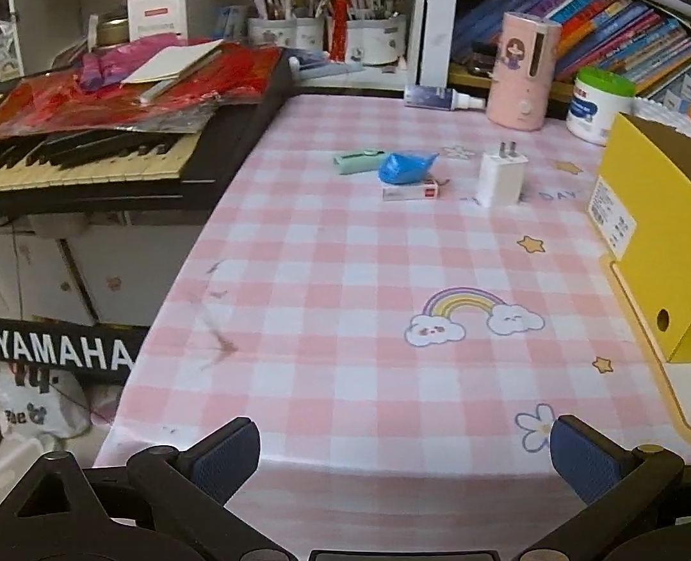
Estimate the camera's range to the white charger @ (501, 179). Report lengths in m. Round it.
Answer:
0.44
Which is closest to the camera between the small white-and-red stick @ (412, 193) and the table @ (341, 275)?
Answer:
table
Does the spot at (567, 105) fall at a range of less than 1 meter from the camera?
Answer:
Yes
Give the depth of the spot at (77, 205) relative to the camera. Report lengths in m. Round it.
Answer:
0.51
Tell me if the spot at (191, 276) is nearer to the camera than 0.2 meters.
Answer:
No
